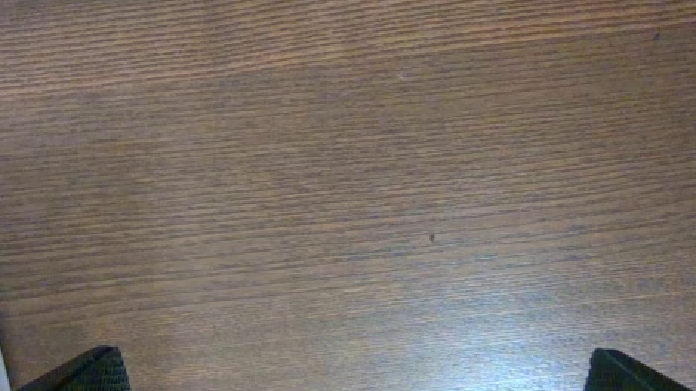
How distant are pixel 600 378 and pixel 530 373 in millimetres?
160

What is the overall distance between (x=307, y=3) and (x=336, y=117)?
0.172 ft

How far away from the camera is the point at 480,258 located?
0.747 ft

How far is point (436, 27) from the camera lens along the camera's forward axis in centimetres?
21.7

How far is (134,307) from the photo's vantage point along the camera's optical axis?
0.743 ft

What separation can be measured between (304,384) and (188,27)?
17.5 cm

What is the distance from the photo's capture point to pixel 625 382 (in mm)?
81

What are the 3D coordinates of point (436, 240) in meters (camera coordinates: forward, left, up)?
(0.226, -0.041, -0.021)

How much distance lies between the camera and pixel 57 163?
21.9 centimetres

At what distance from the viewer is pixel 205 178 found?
0.726 ft

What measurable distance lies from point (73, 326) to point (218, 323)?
69mm

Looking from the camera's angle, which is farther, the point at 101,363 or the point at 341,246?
the point at 341,246

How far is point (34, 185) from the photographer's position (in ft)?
0.72

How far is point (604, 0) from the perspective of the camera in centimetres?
21.7

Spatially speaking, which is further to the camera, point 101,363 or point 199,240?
point 199,240

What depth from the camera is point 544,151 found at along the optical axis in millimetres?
223

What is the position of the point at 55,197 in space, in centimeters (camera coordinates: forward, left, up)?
(22.1, 13.5, -0.1)

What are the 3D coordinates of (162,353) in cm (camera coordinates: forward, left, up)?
(22.9, 8.9, -7.5)

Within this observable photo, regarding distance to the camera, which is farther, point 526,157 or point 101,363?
point 526,157

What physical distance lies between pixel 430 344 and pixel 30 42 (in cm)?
23.0

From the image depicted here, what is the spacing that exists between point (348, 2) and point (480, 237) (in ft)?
0.41
